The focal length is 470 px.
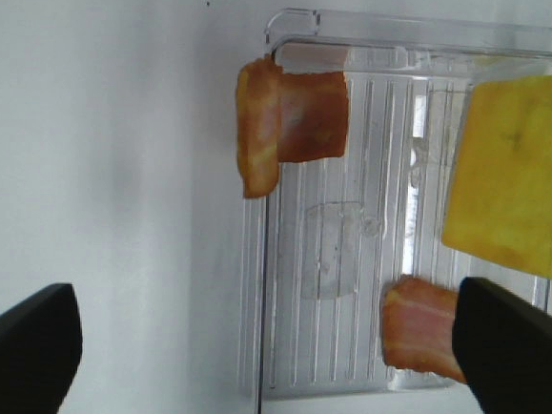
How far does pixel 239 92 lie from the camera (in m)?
0.138

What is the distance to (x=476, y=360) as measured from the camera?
11.4 cm

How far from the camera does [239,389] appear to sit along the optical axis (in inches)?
9.89

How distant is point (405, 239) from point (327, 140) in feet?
0.232

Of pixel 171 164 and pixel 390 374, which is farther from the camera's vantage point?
pixel 390 374

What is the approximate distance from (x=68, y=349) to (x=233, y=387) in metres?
0.152

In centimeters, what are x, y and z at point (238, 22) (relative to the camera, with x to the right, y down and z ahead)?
(-1.8, -8.7, 21.9)

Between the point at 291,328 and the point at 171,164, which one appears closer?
the point at 171,164

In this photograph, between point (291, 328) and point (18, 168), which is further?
point (291, 328)

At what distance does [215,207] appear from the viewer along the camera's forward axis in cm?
23.2

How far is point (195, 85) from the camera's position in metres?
0.220

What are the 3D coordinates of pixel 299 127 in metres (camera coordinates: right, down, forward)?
(0.012, -0.039, 0.229)

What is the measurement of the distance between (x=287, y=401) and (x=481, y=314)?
173 mm

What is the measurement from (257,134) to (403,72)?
12.4 cm

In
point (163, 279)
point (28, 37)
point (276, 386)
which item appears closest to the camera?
point (28, 37)

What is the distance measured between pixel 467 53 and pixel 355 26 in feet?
0.166

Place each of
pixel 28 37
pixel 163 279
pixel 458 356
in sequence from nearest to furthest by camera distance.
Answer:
pixel 458 356 < pixel 28 37 < pixel 163 279

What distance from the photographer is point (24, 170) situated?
212mm

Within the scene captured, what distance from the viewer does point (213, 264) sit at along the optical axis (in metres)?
0.237

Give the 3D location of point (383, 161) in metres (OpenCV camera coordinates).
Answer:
(0.056, -0.024, 0.245)

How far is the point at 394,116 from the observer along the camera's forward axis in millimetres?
242

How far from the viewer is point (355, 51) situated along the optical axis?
201 millimetres

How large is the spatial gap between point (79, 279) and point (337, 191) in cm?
13.4
